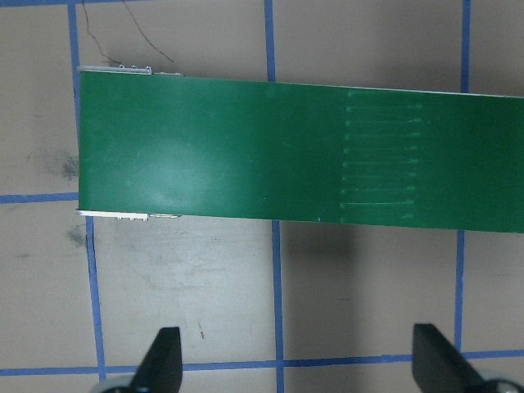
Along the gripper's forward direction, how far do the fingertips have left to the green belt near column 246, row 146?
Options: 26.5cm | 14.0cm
26.5cm
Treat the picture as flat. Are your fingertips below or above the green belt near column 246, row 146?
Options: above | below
below
